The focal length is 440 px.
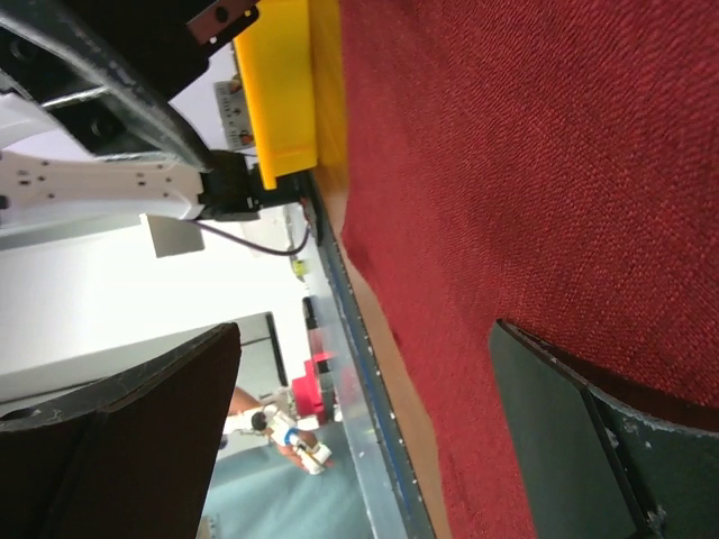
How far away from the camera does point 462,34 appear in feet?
0.435

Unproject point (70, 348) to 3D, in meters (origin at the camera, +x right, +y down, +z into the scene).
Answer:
(-1.901, 0.460, 2.784)

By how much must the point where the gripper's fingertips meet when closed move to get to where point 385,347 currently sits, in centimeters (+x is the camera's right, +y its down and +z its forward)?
(1.6, 4.1, 21.5)

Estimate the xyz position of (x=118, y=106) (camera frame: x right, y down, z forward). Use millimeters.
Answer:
(-80, -54, 140)

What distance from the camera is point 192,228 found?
1.442 m

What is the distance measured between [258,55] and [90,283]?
10.238ft

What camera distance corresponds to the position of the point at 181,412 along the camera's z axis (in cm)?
10.3

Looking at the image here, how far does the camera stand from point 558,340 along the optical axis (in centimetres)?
12.3

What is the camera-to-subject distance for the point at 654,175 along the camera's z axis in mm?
81

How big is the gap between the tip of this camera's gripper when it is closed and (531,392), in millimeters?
58

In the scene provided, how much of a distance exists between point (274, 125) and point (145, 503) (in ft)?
1.255

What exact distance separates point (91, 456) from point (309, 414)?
119.3cm

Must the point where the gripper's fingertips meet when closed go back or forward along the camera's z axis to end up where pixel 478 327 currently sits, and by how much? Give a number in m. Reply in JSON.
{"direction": "forward", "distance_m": 0.023}

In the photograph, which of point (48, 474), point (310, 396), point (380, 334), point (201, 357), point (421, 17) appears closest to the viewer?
point (48, 474)

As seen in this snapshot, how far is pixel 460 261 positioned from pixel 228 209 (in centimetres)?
43.6

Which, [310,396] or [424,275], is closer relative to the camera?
[424,275]

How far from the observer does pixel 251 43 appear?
0.345m

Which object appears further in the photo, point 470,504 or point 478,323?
point 470,504

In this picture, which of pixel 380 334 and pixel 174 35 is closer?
pixel 174 35

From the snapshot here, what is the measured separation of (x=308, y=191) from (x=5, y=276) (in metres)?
3.325

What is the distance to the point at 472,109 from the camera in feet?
0.452

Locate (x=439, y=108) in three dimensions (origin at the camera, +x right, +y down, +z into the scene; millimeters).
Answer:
(26, -61, 160)

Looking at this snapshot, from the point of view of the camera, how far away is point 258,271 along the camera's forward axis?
9.765 ft

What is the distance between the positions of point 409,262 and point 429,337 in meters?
0.041

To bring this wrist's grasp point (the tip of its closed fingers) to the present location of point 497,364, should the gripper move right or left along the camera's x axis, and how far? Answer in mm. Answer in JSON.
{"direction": "right", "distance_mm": 44}

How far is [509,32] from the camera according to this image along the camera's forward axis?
111 millimetres

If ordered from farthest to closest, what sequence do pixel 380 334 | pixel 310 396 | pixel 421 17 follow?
1. pixel 310 396
2. pixel 380 334
3. pixel 421 17
